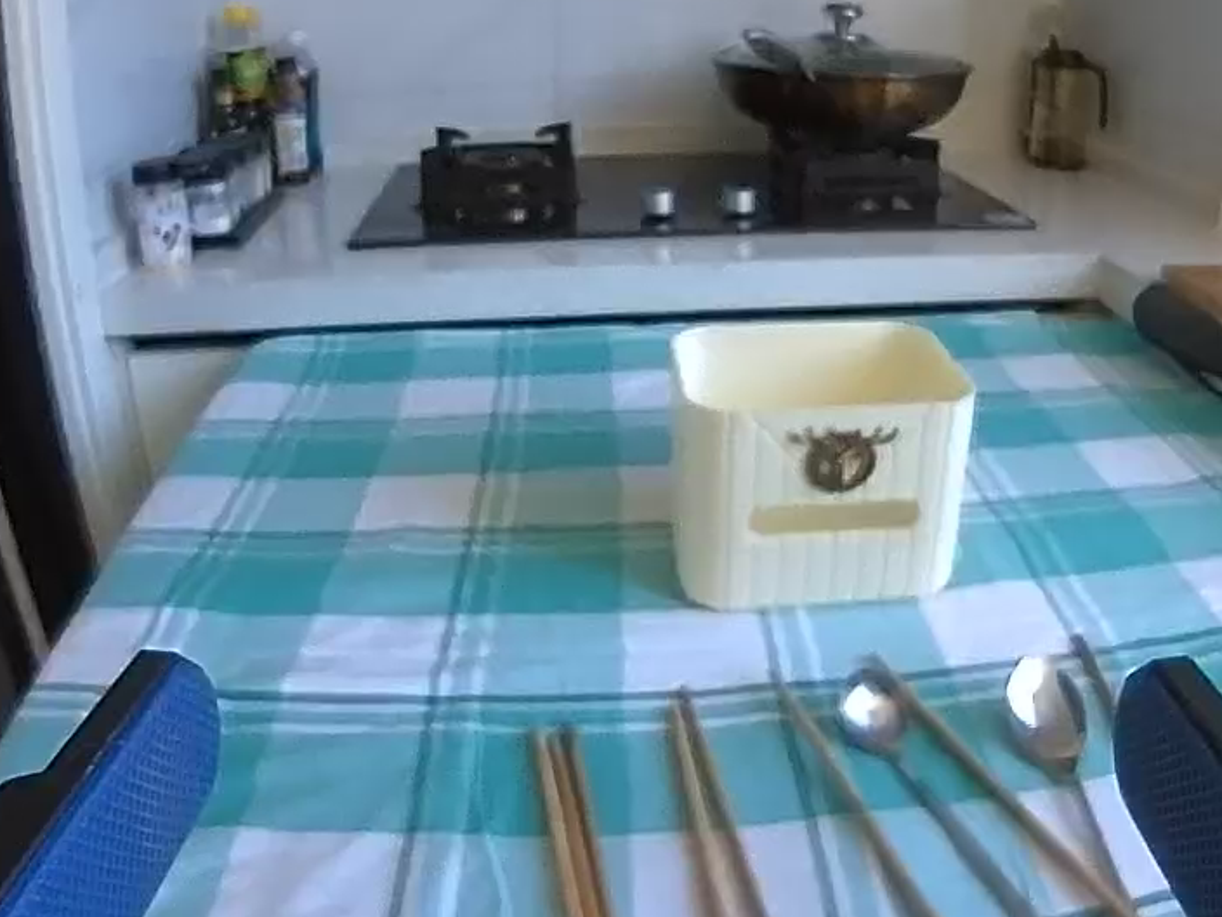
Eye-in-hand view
If the camera had to face away from the box at <818, 443>, which way would it rotate, right or left?
a) left b) right

a) left

To find the box at <818, 443> in a copy of this photo flipped top-to-bottom, should you look on the left or right?
a) right b) left

a) right

